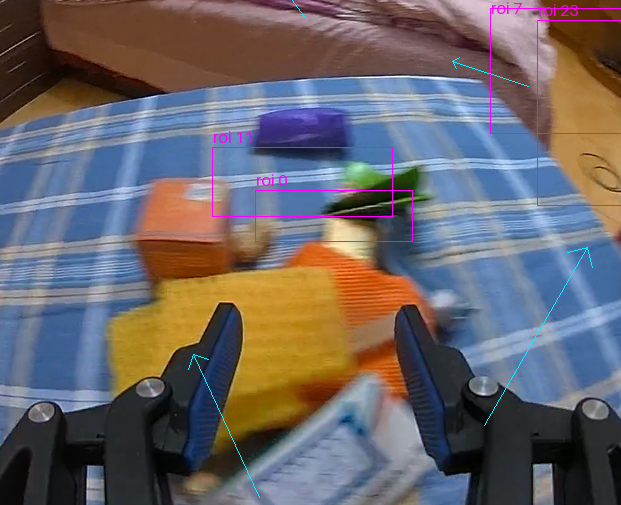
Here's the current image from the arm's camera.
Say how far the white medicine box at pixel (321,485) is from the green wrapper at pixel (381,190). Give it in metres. Approx. 0.158 m
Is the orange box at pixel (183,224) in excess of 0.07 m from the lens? Yes
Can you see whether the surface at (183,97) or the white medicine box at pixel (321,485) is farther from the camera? The surface at (183,97)
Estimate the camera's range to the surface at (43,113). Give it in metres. Approx. 1.261 m
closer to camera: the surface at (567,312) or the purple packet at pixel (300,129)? The surface at (567,312)
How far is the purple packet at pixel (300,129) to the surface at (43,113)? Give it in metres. Approx. 1.548 m
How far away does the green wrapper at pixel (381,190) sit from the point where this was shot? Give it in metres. Approx. 0.219 m
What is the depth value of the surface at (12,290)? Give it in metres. Approx. 0.201 m
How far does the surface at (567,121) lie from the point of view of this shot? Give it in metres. Approx. 1.419 m
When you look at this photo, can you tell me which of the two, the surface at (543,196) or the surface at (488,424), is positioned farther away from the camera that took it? The surface at (543,196)
